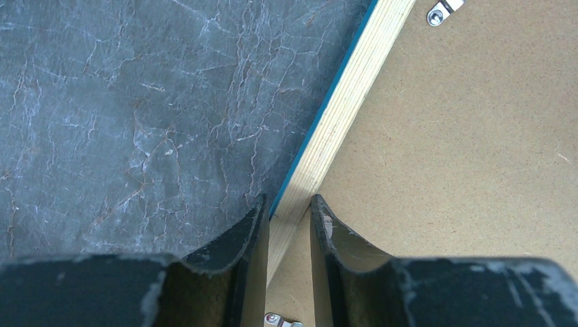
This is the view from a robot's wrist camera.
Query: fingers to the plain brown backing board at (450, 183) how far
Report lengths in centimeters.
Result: Approx. 8.3 cm
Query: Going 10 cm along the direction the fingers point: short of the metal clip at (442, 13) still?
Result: No
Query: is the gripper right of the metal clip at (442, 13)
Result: No
